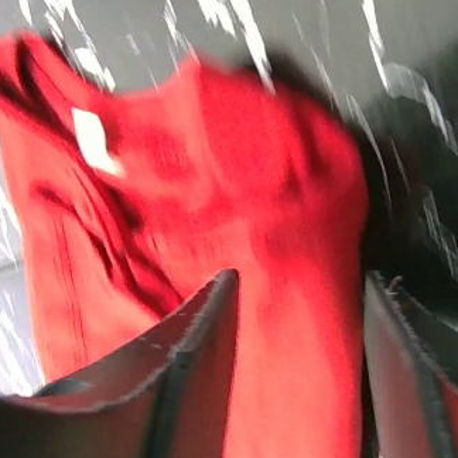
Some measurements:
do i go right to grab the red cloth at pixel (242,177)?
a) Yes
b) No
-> b
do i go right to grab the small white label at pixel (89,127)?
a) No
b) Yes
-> a
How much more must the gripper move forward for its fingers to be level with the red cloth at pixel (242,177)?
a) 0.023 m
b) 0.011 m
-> a
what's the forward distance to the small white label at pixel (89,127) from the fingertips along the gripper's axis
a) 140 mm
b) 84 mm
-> b
